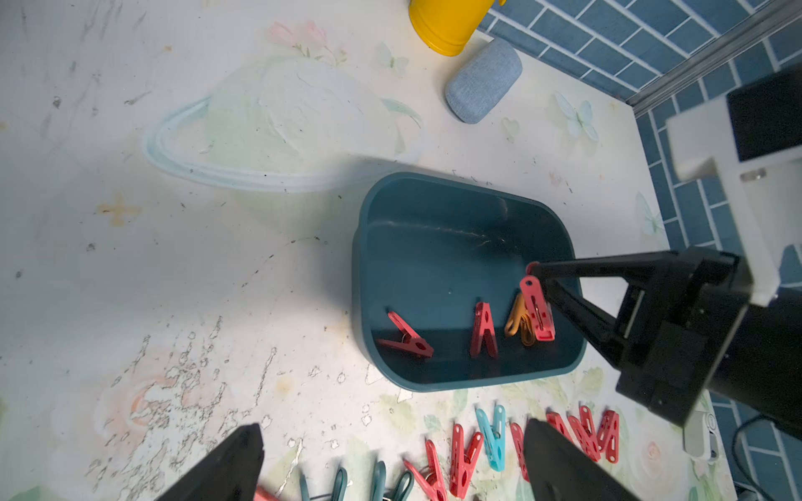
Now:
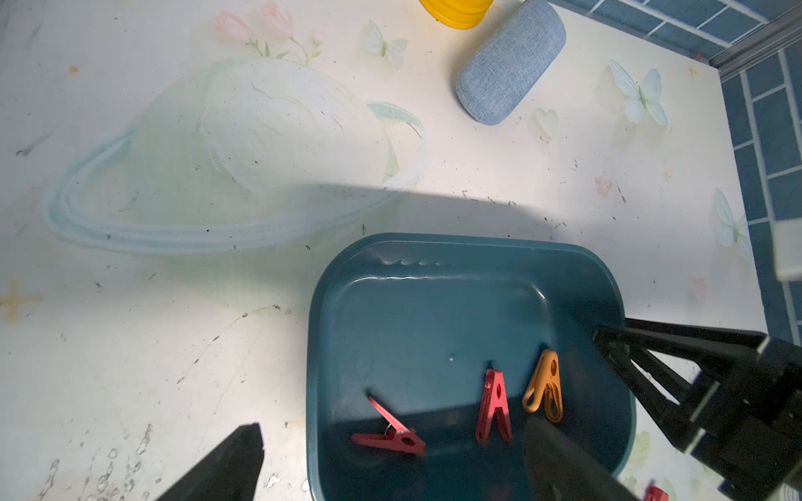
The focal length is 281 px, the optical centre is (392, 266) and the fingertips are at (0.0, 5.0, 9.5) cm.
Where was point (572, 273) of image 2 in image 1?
[536, 226]
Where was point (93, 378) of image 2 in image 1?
[177, 275]
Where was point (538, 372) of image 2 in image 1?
[515, 308]
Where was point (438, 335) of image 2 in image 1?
[439, 273]
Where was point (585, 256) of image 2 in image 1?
[547, 211]
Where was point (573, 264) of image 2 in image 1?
[536, 217]
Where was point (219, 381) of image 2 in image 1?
[274, 289]
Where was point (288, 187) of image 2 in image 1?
[324, 151]
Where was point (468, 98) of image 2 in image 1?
[455, 101]
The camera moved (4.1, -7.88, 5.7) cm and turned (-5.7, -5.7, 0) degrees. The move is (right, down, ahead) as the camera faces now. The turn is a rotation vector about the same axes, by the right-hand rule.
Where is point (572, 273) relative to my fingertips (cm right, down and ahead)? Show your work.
Same point in image 1: (536, 226)
Lens distortion: small
Without the rotation = (536, 226) rotated by (5.7, 5.7, 0) degrees = (577, 194)
Shift in y = 194 - 273 = -79 px
Pixels from centre = 194 - 266 = -72 px
Depth = (focal length × move down - pixels from centre × move ahead) / shift = (281 × (-7.88) - (-72) × 5.7) / (-79) = (-2214.28 - (-410.4)) / (-79) = -1803.88 / (-79) = 22.8 cm
Right of the camera = (x - centre x) × depth / focal length = (572 - 392) × 22.8 / 281 = 14.6 cm
Down from the camera = (y - centre y) × depth / focal length = (273 - 266) × 22.8 / 281 = 0.6 cm
From the fingertips = (right, down, depth) - fingertips = (14.6, 0.6, 22.8) - (0.0, 5.0, 9.5) = (14.6, -4.4, 13.3) cm
Would the fingertips close on that exact spot? no
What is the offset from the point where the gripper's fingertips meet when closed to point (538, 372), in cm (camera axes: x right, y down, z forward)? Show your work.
Same point in image 1: (515, 308)
Lens distortion: small
Without the rotation = (515, 308) rotated by (5.7, 5.7, 0) degrees = (548, 281)
Shift in y = 281 - 372 = -91 px
Pixels from centre = 281 - 266 = 15 px
Depth = (focal length × move down - pixels from centre × move ahead) / shift = (281 × (-7.88) - 15 × 5.7) / (-91) = (-2214.28 - 85.5) / (-91) = -2299.78 / (-91) = 25.3 cm
Right of the camera ≈ 13.1 cm
Down from the camera ≈ 8.9 cm
From the fingertips = (right, down, depth) - fingertips = (13.1, 8.9, 25.3) - (0.0, 5.0, 9.5) = (13.1, 3.9, 15.8) cm
Would the fingertips close on that exact spot? no
